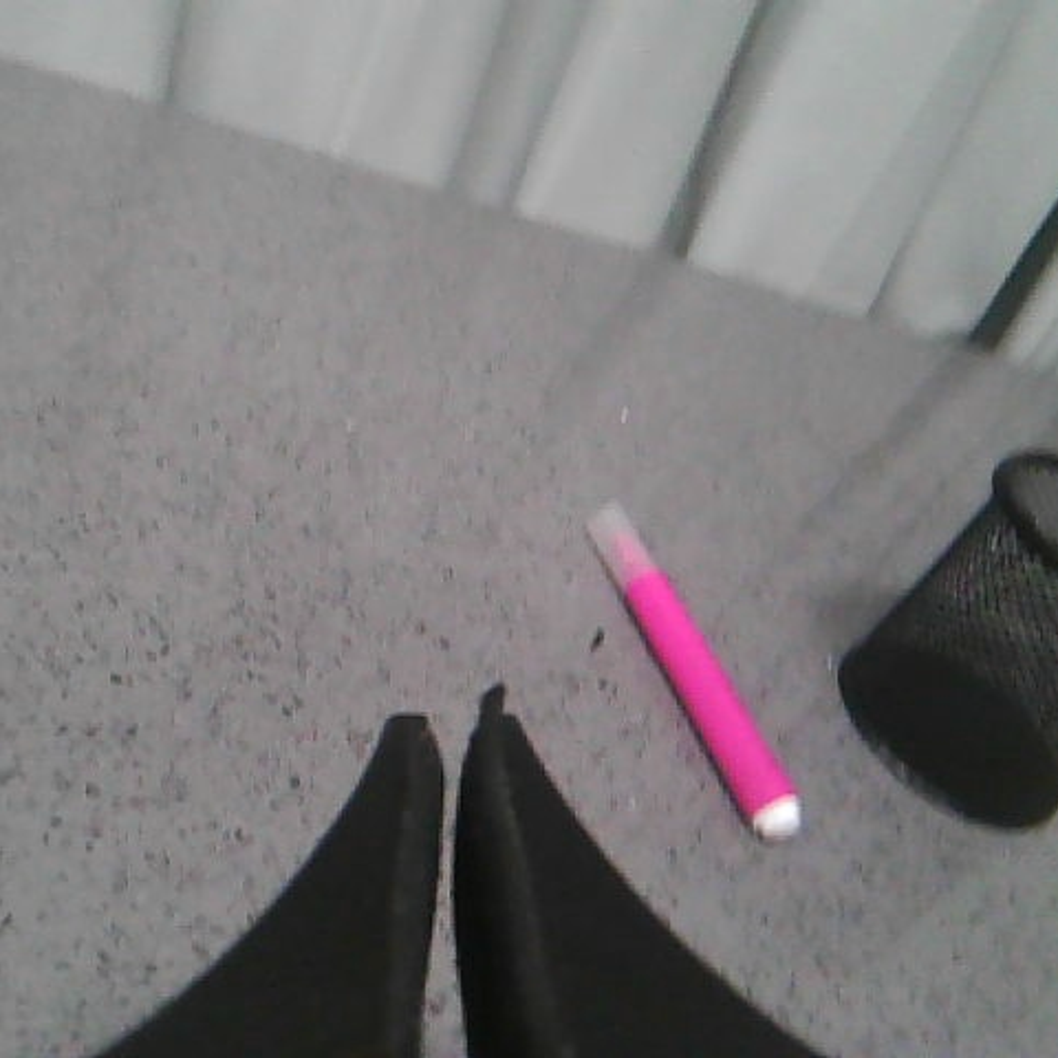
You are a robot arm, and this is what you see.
the pen at x=699, y=677 depth	34cm
